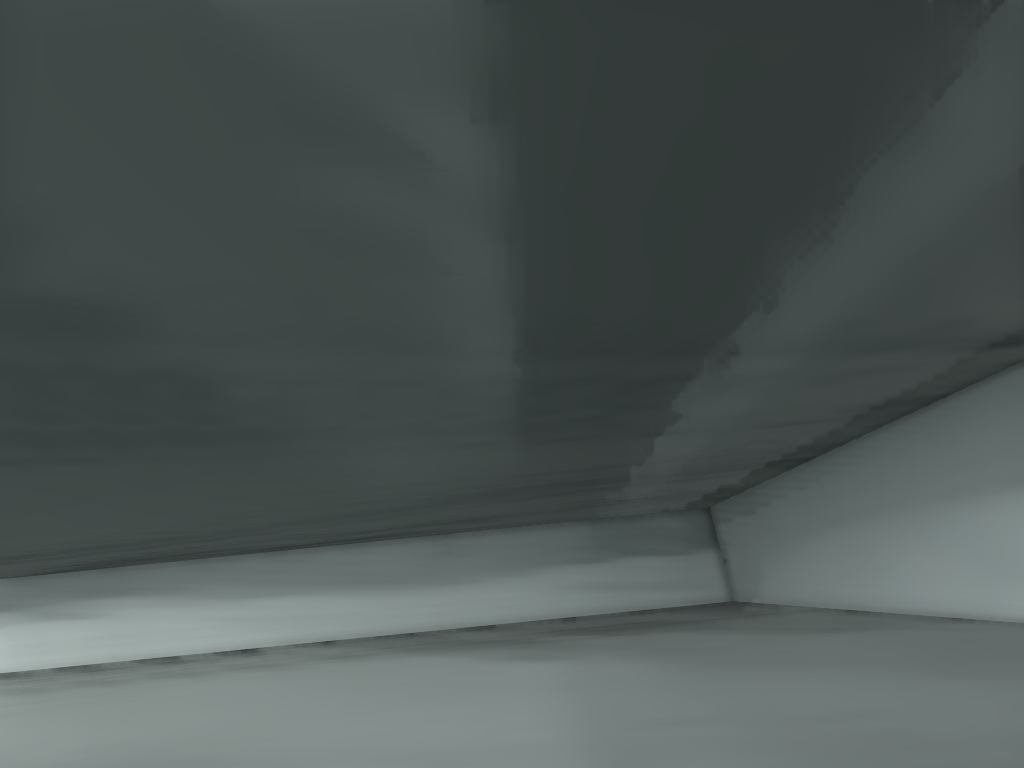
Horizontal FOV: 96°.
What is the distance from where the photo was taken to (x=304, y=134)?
0.370 ft

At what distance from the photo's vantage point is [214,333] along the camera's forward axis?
0.188m

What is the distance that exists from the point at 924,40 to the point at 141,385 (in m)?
0.309

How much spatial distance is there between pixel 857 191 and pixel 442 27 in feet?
0.448

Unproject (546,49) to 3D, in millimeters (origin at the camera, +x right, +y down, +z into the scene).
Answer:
(8, -73, 100)

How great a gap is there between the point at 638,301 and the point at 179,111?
0.160 metres

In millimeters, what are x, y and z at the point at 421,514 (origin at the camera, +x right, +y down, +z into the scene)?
(-126, 182, 639)

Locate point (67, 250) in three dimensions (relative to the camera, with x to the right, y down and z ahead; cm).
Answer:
(-13.5, -4.1, 14.0)

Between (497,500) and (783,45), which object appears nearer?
(783,45)

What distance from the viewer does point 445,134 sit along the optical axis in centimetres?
11.6

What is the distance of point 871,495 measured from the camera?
448 millimetres

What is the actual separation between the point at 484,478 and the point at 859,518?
38.5 cm

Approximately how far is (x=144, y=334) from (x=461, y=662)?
35.1cm

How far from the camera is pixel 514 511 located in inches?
27.18

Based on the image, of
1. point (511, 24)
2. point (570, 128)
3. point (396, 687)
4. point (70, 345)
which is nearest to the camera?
point (511, 24)

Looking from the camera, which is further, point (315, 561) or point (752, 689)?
point (315, 561)

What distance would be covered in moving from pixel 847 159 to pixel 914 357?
0.693 feet

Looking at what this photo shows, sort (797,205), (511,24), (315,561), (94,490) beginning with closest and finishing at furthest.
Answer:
(511,24)
(797,205)
(94,490)
(315,561)

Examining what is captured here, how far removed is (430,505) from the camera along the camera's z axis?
0.583 metres

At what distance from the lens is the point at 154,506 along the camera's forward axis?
453mm

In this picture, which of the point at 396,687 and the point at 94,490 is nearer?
the point at 396,687

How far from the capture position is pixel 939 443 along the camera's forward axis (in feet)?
1.209

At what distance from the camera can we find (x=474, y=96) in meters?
0.108
